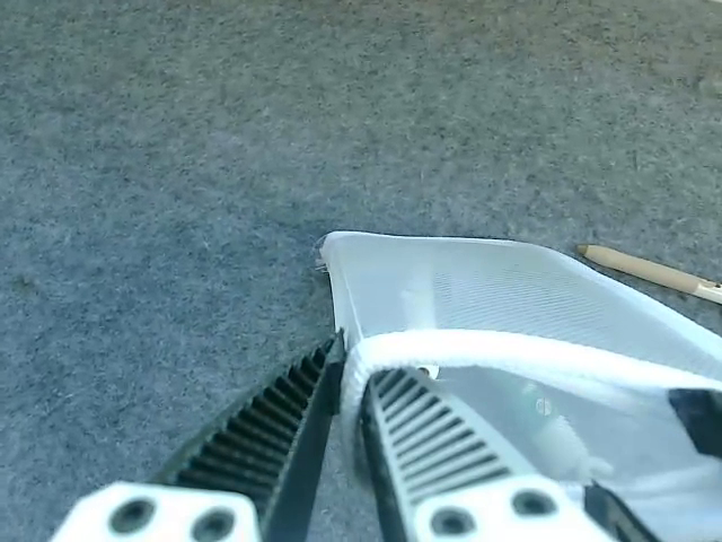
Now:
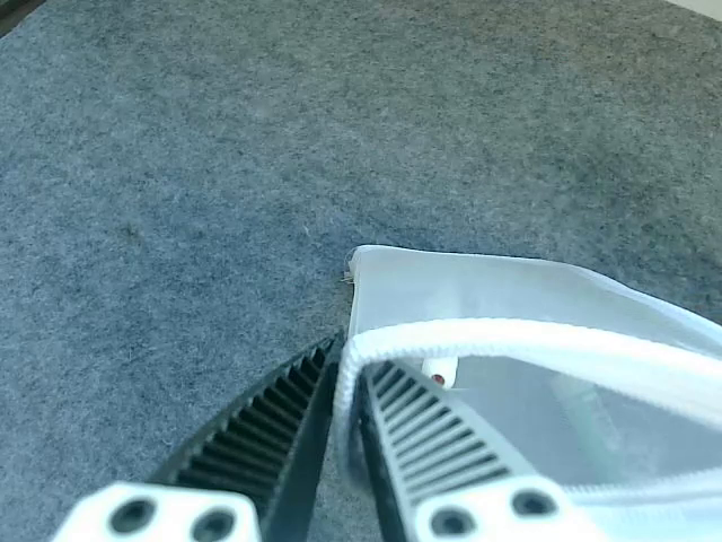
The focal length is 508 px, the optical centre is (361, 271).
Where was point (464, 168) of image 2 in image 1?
[353, 154]
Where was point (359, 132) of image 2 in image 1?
[244, 137]
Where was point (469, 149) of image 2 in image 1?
[355, 134]
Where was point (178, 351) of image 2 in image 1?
[97, 393]
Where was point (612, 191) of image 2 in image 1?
[494, 150]
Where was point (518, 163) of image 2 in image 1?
[403, 139]
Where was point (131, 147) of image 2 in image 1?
[10, 195]
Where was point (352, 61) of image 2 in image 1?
[225, 67]
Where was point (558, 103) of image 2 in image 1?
[432, 75]
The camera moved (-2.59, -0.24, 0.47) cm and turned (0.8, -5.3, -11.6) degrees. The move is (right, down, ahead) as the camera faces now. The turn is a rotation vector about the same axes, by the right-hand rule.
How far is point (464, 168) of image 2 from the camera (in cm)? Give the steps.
In image 1: (353, 154)
Lens distortion: small
Without the rotation = (353, 154) rotated by (-0.8, 5.3, 11.6) degrees = (423, 166)
Shift in x = 423 - 464 = -41 px
Pixels from centre = 423 - 361 = 62 px
Depth = (focal length · move right - pixels from centre · move ahead) / shift = (508 · (-2.59) - 62 · 0.47) / (-41) = (-1315.72 - 29.14) / (-41) = -1344.86 / (-41) = 32.8 cm
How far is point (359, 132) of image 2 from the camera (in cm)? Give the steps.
In image 1: (244, 137)
Lens distortion: small
Without the rotation = (244, 137) rotated by (-0.8, 5.3, 11.6) degrees = (321, 131)
Shift in x = 321 - 359 = -38 px
Pixels from centre = 321 - 361 = -40 px
Depth = (focal length · move right - pixels from centre · move ahead) / shift = (508 · (-2.59) - (-40) · 0.47) / (-38) = (-1315.72 - (-18.8)) / (-38) = -1296.92 / (-38) = 34.1 cm
